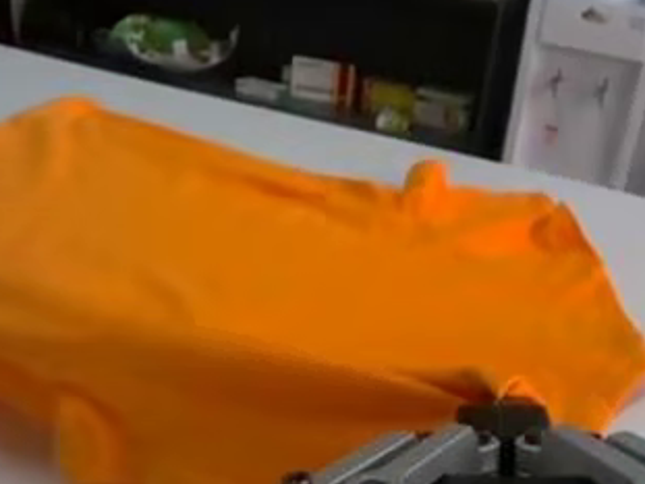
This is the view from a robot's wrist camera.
What is the depth value of the surface at (643, 96) in meters? A rough figure will do.
Answer: 1.4 m.
Given the surface at (133, 190) and the surface at (558, 23), return the one closer to the camera.
Answer: The surface at (133, 190).
What distance is the surface at (561, 121) from the camera at in meters? A rough figure will do.
Answer: 1.5 m.
Need depth of the surface at (285, 61) from the camera. Answer in meters. A rough figure will do.
Answer: 2.1 m.
Does the surface at (32, 389) appear closer to the camera than the surface at (11, 17) in this picture? (Y/N)
Answer: Y.
How much distance lies between the surface at (32, 389) and the surface at (643, 96), point to point in meters? A rough figure will do.
Answer: 1.4 m.
What distance is there between the surface at (561, 121) and the surface at (11, 17) in meters? A rough figure will do.
Answer: 1.5 m.
